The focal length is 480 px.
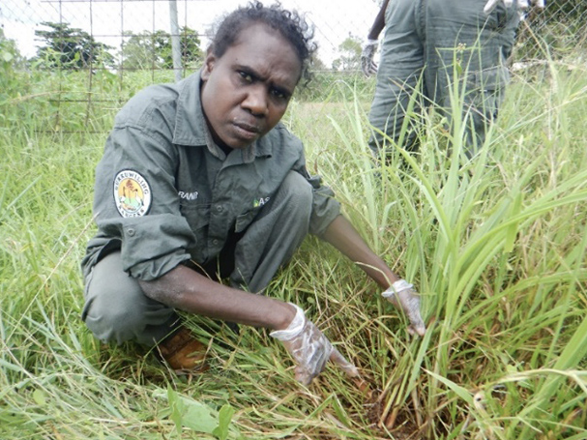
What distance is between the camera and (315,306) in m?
1.52

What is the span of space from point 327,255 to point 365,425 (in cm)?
61

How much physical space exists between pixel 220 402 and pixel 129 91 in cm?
285

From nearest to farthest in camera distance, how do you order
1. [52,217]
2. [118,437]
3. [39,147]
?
1. [118,437]
2. [52,217]
3. [39,147]

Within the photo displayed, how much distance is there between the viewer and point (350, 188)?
1.86m

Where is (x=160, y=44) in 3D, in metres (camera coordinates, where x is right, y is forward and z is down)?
(-1.12, 4.01, -1.47)

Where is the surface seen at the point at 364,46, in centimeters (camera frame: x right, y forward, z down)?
(43, 291, -106)

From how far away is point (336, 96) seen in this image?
8.62 ft

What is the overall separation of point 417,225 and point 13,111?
2.82m

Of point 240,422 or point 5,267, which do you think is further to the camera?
point 5,267

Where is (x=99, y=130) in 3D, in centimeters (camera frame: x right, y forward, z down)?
(-136, 334, -63)

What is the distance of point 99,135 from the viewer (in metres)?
3.24

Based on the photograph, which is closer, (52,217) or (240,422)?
(240,422)

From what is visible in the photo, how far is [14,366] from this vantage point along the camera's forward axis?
1.14m

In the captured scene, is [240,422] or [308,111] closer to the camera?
[240,422]

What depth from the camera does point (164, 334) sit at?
1497mm

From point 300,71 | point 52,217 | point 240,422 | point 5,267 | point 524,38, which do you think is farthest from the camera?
point 524,38

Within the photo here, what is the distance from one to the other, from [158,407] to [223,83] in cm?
88

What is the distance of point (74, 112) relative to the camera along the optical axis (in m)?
3.36

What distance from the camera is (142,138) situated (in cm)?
128

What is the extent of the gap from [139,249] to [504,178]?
3.08ft

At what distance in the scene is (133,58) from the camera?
3.86m

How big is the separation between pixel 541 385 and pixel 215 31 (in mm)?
1359
